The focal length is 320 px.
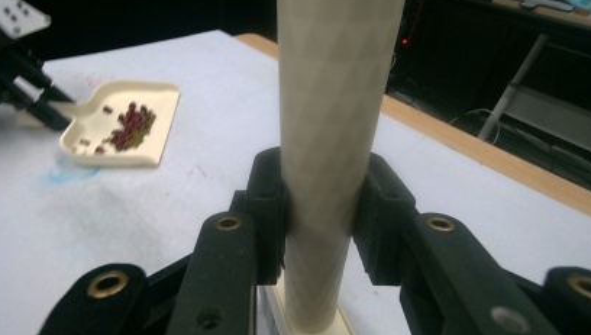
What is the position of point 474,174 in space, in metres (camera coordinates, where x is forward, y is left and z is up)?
(0.397, -0.225, -0.009)

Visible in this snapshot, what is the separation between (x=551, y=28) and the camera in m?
0.892

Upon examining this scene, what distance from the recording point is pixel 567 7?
97.3 cm

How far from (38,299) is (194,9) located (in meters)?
1.372

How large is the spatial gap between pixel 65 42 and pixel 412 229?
4.299ft

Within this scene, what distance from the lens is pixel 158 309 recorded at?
0.063 metres

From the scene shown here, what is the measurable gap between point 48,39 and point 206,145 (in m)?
0.985

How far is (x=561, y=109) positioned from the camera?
4.493ft

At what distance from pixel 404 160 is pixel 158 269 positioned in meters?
0.307

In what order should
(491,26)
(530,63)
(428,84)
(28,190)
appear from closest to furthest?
1. (28,190)
2. (530,63)
3. (491,26)
4. (428,84)

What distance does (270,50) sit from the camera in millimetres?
688

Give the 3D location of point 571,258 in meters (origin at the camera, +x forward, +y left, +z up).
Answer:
(0.311, -0.270, -0.089)

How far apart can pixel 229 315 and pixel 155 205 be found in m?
0.288

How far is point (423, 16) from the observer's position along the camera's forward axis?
70.84 inches

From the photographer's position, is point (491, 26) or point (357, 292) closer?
point (357, 292)

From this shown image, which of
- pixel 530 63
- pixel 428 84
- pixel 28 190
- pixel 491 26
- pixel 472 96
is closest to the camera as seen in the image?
pixel 28 190

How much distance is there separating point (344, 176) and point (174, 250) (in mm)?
234

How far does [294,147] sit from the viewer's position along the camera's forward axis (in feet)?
0.253

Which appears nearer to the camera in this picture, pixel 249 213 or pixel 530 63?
pixel 249 213

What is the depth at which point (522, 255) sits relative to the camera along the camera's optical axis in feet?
1.006

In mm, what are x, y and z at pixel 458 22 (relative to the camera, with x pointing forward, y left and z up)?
(1619, -839, 747)

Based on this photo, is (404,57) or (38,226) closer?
(38,226)

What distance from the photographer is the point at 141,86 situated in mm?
452
